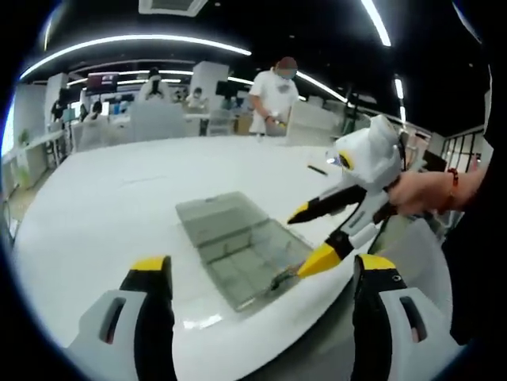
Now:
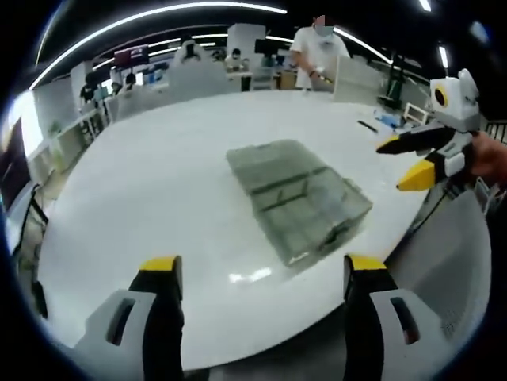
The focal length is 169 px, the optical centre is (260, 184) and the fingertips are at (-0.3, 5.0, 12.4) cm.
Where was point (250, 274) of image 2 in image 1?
[202, 319]
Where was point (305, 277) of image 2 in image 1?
[254, 321]
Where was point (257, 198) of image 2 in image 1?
[204, 251]
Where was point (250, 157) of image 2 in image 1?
[198, 210]
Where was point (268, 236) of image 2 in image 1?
[216, 285]
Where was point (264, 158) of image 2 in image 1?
[210, 211]
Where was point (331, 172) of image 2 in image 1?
[274, 224]
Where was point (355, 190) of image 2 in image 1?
[298, 238]
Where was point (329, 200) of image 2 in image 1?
[273, 249]
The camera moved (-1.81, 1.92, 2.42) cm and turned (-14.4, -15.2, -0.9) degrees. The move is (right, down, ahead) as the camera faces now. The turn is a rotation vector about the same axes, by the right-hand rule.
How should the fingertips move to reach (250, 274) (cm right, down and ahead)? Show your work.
Match in image 1: (202, 319)
Lens distortion: too large to triangulate
Depth by eye ≈ 19.5 cm
Right of the camera ≈ -1.2 cm
Down from the camera ≈ 11.6 cm
Offset = (right, down, depth) - fingertips = (-1.2, 11.6, 19.5) - (-0.3, 5.0, 12.4) = (-0.9, 6.6, 7.1) cm
Between the fingers? no
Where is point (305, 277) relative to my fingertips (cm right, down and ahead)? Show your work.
Match in image 1: (254, 321)
Lens distortion: too large to triangulate
Depth by eye ≈ 19.1 cm
Right of the camera ≈ 5.9 cm
Down from the camera ≈ 12.2 cm
Offset = (right, down, depth) - fingertips = (5.9, 12.2, 19.1) - (-0.3, 5.0, 12.4) = (6.2, 7.2, 6.7) cm
Between the fingers? no
